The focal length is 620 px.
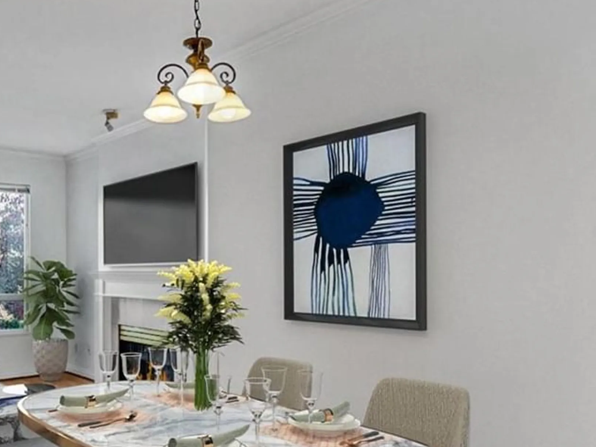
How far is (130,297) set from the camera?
6121mm

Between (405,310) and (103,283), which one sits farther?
(103,283)

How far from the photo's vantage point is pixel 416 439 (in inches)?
93.7

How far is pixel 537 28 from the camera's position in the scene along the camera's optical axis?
2798 millimetres

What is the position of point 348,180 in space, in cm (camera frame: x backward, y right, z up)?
(-329, 22, 21)

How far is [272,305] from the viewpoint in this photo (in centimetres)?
362

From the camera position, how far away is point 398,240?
3.09 metres

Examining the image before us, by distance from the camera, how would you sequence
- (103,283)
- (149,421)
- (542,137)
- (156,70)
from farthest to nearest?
(103,283) → (156,70) → (542,137) → (149,421)

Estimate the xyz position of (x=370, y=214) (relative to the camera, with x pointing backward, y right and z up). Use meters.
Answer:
(-3.19, 0.31, 0.03)

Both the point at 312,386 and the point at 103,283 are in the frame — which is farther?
the point at 103,283

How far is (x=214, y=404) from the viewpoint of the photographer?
2.19 metres

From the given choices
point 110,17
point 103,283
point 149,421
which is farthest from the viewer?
point 103,283

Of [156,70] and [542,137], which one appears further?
[156,70]

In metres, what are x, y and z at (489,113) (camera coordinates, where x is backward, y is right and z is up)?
(-2.90, 0.75, 0.44)

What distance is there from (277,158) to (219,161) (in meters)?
0.50

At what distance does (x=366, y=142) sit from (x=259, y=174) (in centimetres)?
78

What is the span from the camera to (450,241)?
2.96 metres

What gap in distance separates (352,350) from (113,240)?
3670 mm

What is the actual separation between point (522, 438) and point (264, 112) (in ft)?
7.08

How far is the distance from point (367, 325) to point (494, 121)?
3.48 ft

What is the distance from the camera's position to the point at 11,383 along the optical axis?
6.11m

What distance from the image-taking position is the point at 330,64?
11.4 ft

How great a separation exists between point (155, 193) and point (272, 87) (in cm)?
220
